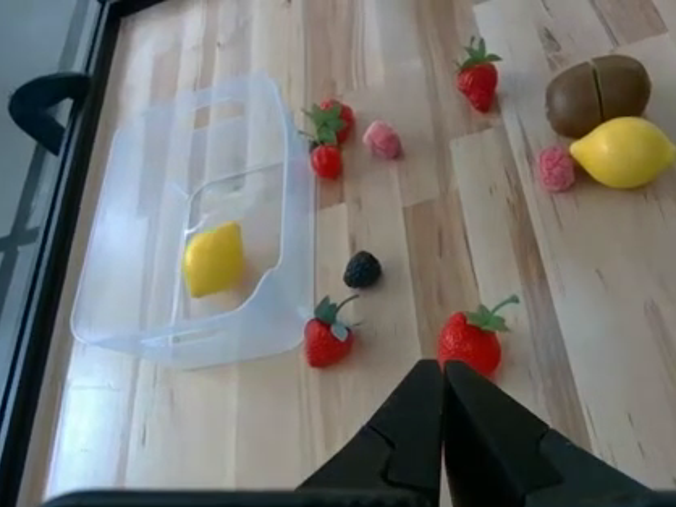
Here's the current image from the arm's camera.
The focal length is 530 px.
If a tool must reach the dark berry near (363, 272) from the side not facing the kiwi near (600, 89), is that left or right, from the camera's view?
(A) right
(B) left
(B)
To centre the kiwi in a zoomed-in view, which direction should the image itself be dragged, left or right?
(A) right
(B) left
(B)
